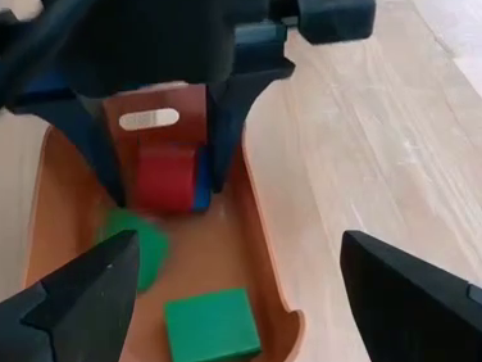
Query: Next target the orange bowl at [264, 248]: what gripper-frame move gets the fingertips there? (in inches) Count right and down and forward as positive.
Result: [0.7, 1.7, 2.7]
